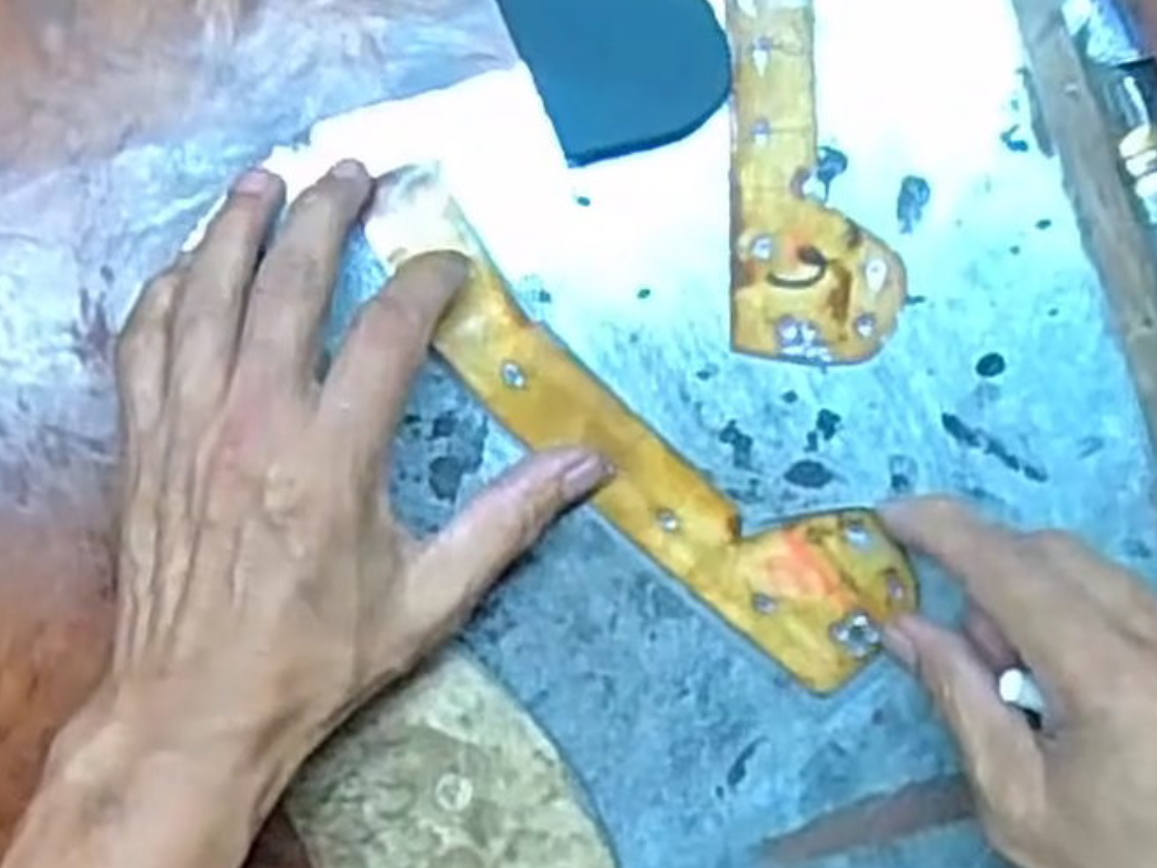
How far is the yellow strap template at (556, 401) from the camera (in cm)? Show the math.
Edges: (363, 219), (878, 639)
Physical size ≈ 19.4 cm
Size in pixels = √((878 - 363)² + (639 - 219)²) = 665 px
Focal length ≈ 1360 px
Depth = focal length × physical size / size in pixels = 1360 × 19.4 / 665 = 39.7 cm
